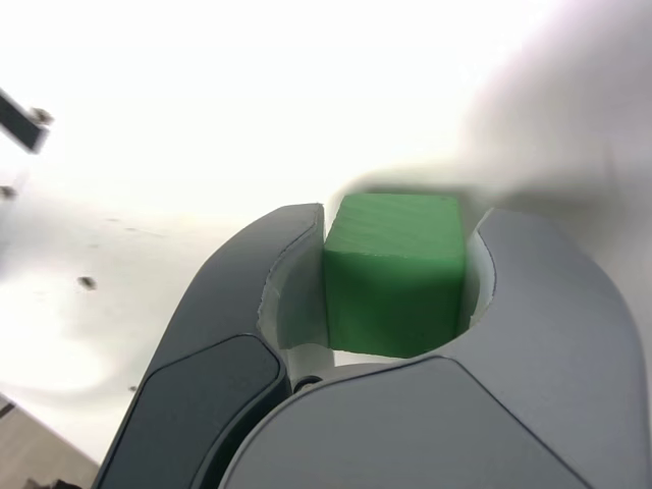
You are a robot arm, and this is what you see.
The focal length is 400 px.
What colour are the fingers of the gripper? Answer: The fingers of the gripper are grey.
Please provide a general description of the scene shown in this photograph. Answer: The photograph shows a close view of a robotic gripper with a block positioned between its two fingers. Behind it is a bright, blurred white surface with several small dark spots towards the left. A small area of a different, brownish-grey surface is visible in the lower left corner.
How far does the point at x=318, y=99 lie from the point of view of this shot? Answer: 0.154m
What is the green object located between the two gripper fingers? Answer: It is a cube-shaped block.
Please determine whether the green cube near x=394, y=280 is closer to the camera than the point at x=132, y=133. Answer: yes
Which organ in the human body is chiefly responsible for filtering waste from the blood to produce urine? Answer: The kidney
